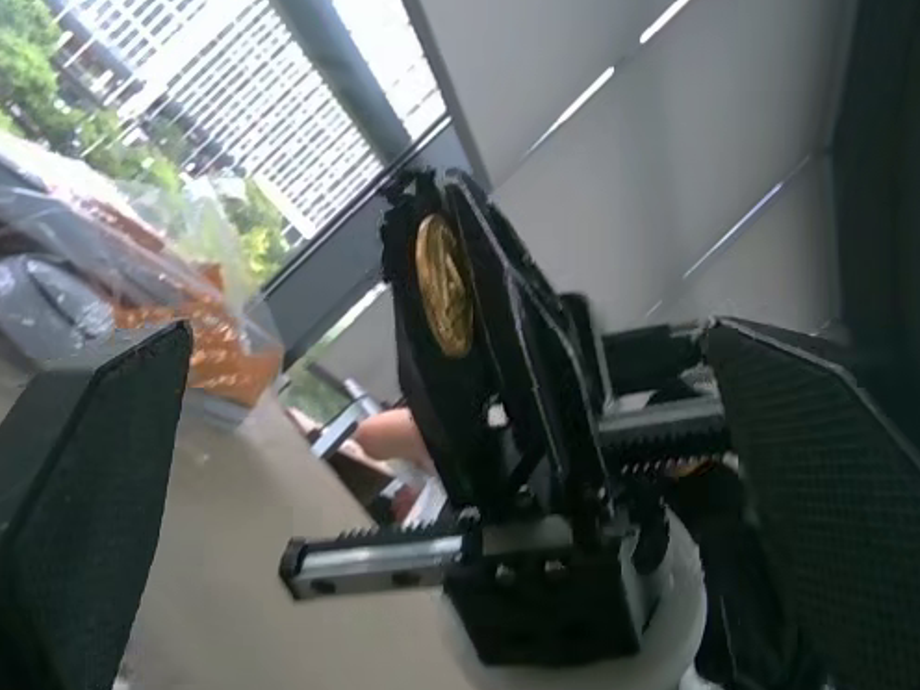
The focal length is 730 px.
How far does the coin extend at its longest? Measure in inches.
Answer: Roughly 1.1 in.
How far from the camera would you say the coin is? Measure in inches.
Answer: Roughly 5.0 in.
